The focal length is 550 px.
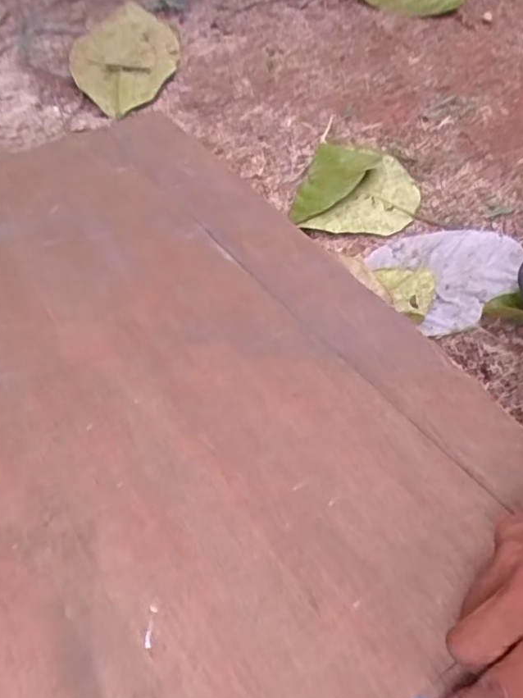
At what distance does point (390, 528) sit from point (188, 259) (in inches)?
11.35

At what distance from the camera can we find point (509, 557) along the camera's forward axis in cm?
28.5

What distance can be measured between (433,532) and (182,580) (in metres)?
0.16

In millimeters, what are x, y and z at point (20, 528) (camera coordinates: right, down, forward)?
(-154, 115, 348)

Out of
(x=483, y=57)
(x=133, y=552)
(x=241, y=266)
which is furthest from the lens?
(x=483, y=57)

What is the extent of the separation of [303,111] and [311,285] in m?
0.31

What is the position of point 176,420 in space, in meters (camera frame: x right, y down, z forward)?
(-0.061, 0.051, 0.395)

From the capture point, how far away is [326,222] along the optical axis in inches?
22.46

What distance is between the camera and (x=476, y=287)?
0.52m

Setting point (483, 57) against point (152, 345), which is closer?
point (152, 345)

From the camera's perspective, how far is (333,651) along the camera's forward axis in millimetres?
304

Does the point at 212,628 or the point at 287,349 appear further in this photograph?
the point at 287,349

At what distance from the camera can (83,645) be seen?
30.8 centimetres

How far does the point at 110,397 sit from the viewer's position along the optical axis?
1.339 feet

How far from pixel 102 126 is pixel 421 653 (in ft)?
2.09

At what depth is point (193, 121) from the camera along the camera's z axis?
2.261 ft

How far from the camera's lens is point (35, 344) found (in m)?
0.44

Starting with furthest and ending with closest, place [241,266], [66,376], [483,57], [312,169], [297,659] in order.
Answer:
[483,57], [312,169], [241,266], [66,376], [297,659]

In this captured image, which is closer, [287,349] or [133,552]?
[133,552]

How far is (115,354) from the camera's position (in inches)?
17.16

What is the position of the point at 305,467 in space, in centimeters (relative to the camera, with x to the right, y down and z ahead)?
(3.0, 8.1, 37.4)

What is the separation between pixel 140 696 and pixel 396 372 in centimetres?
27.4

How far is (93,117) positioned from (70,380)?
0.42 metres
